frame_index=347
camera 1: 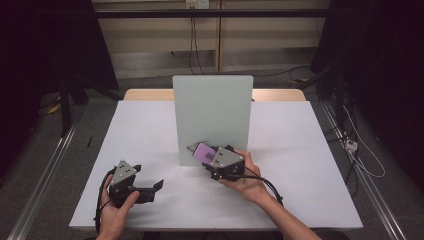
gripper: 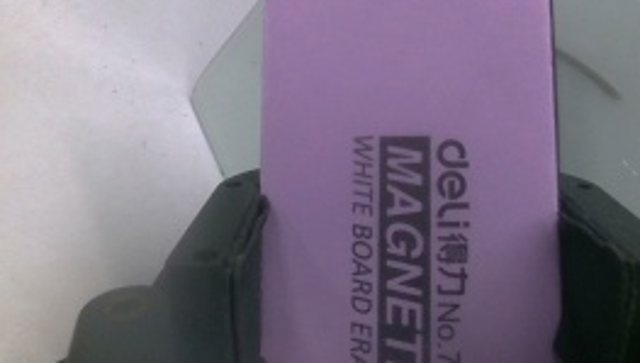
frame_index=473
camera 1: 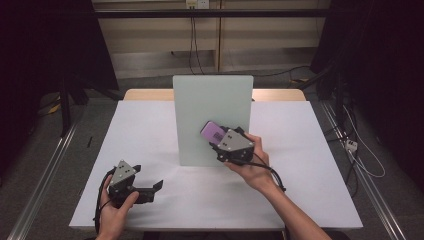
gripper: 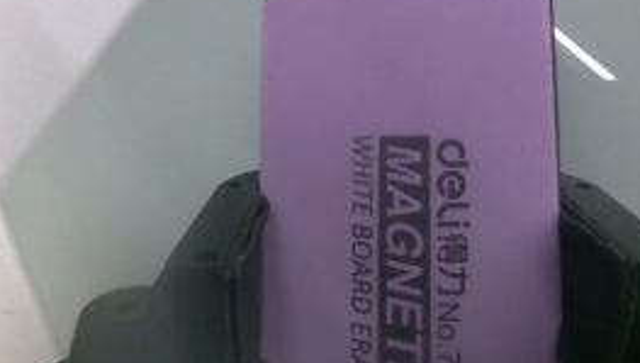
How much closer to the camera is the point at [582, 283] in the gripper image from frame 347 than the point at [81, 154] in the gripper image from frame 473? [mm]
112 millimeters
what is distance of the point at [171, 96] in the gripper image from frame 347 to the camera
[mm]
183 millimeters
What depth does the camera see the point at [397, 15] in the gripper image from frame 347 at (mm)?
80 millimeters
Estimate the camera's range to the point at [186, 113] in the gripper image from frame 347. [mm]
181 millimeters
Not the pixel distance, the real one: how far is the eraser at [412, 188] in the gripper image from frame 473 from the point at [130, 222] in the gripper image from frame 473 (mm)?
116 millimeters
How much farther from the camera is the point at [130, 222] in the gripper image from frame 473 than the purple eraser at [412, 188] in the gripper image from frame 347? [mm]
91 millimeters
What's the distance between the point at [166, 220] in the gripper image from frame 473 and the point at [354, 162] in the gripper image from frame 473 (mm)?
95 millimeters
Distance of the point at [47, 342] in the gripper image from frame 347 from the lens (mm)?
124 millimeters
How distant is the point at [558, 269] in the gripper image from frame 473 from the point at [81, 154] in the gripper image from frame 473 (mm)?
157 millimeters
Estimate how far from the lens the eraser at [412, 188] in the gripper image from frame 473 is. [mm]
75 millimeters
